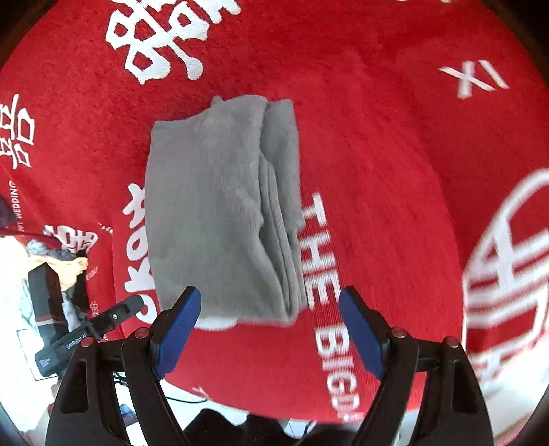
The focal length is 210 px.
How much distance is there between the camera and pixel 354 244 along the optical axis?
0.559ft

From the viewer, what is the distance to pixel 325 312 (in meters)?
0.179

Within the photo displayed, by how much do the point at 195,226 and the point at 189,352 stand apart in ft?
0.695

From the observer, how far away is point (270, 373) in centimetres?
20.8

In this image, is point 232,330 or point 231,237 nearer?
point 231,237

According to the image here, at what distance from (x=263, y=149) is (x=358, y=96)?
122 millimetres

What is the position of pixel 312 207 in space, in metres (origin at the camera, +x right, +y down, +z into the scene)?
(0.039, -0.024, 0.189)

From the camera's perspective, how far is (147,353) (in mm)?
64

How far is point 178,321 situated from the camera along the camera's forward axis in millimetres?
85

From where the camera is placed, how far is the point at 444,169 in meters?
0.147

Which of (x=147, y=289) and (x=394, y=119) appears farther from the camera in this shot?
(x=147, y=289)

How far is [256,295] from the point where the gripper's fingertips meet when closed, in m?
0.050

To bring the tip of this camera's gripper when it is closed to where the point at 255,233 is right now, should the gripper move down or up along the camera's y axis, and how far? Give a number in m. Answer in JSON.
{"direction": "up", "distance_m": 0.037}

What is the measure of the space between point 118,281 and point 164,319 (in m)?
0.491

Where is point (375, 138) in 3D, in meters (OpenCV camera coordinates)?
(0.102, -0.091, 0.169)

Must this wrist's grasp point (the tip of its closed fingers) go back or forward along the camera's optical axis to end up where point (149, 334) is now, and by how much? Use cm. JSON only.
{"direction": "back", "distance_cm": 5.7}

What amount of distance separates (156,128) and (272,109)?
185mm

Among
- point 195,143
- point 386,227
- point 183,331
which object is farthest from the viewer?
point 195,143

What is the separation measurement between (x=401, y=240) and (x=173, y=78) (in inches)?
13.75

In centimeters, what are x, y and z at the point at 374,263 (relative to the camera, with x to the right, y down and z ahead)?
(8.8, 2.5, 16.2)

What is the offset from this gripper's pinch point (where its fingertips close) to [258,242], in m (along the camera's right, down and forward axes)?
(-0.010, -0.030, 0.042)

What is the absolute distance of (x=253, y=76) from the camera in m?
0.243

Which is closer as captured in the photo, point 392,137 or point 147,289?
point 392,137

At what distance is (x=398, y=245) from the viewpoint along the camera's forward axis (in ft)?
0.507

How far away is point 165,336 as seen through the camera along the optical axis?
7.2 cm

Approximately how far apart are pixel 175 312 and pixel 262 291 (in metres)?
0.092

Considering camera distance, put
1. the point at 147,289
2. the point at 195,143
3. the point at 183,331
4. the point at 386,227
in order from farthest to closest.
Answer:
the point at 147,289, the point at 195,143, the point at 386,227, the point at 183,331
